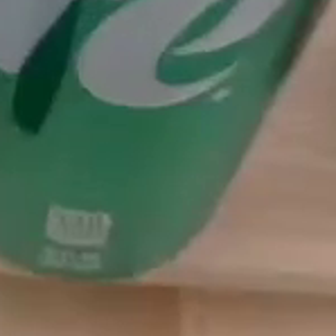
What's the range from the camera to the surface at (x=116, y=86)? A rough figure will do. Write numbers in words.
ten centimetres

Find the depth of the surface at (x=172, y=312). A rough figure will do. Write numbers in words.
twenty-one centimetres

How far back from the lens is the surface at (x=86, y=332)? A rough figure will do. Write numbers in words.
twenty centimetres

I need to know which is nearer the camera, the surface at (x=299, y=152) or the surface at (x=88, y=125).
the surface at (x=88, y=125)

